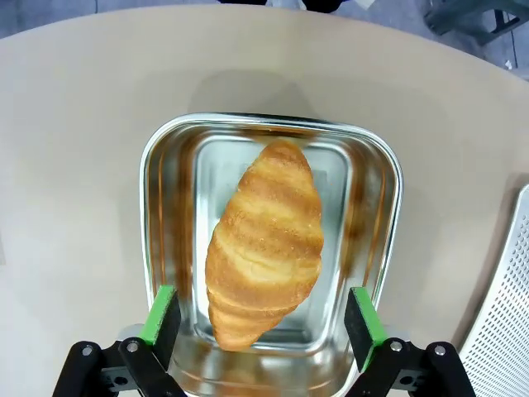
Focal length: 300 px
Range to the golden-brown croissant at pixel [266, 244] in cm? Just the number. Answer: 15.5
distance camera the shiny rectangular steel tray at pixel [166, 149]
Give it in cm. Just the number. Answer: 14.8
Does the golden-brown croissant at pixel [266, 244] fit in 2.8 cm of space side to side? Answer: No.
